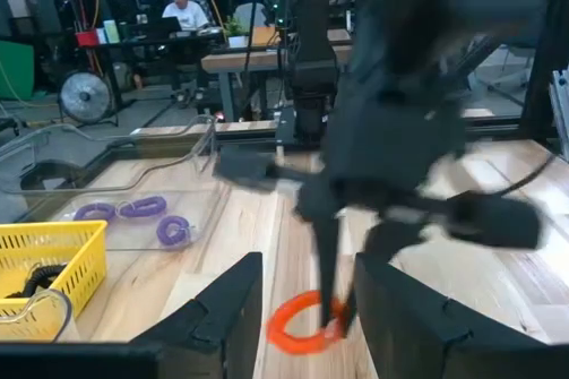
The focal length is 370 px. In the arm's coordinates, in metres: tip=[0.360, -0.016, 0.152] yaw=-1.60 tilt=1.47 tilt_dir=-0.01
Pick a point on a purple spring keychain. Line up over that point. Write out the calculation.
Purple spring keychain: at (173, 230)
Where the gripper would land: below the image
Error right in the image ≈ -0.151 m
Error up in the image ≈ 0.285 m
Image right, in the arm's axes = (cos(yaw), sin(yaw)) = (cos(-1.60), sin(-1.60)) = (-0.029, -1.000)
Image up, in the arm's axes = (-sin(yaw), cos(yaw)) = (1.000, -0.029)
Move = error right × image right + error up × image up = -0.151 × (-0.029, -1.000) + 0.285 × (1.000, -0.029) = (0.289, 0.143) m
New position = tip + move = (0.360, -0.016) + (0.289, 0.143) = (0.649, 0.127) m
Length of the move = √(0.289² + 0.143²) = 0.322 m
Lined up already (within 0.02 m)? 0.322 ≥ 0.02, so no
